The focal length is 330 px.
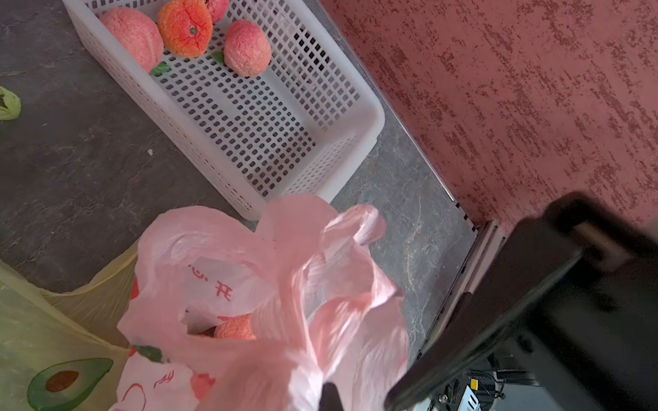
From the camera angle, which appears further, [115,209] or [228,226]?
[115,209]

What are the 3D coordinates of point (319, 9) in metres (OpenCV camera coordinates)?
(-0.021, -0.364, 0.670)

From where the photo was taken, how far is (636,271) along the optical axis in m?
0.12

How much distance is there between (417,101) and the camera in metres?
0.73

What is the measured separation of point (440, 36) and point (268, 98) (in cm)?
36.7

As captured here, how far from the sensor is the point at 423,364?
111mm

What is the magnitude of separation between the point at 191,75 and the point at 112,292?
0.28 m

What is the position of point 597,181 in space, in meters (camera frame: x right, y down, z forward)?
(0.471, -0.038, 0.608)

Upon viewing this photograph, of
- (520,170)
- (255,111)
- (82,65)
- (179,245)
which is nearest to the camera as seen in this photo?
(179,245)

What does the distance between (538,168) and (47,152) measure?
0.75 metres

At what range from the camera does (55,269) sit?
11.55 inches

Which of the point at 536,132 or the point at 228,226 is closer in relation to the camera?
the point at 228,226

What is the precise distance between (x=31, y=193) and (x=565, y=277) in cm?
40.9

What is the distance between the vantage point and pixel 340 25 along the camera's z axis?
2.485ft

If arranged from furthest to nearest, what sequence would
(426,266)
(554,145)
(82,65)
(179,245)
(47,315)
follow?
(554,145) > (426,266) > (82,65) > (47,315) > (179,245)

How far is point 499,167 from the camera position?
694mm

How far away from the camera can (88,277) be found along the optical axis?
30.5cm

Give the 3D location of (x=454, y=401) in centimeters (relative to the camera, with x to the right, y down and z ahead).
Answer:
(18.2, 26.7, 48.8)

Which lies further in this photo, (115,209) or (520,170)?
(520,170)

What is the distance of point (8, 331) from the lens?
9.44 inches

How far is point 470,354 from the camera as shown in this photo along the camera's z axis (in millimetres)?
119

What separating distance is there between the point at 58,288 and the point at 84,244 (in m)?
0.04

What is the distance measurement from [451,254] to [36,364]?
59.8cm
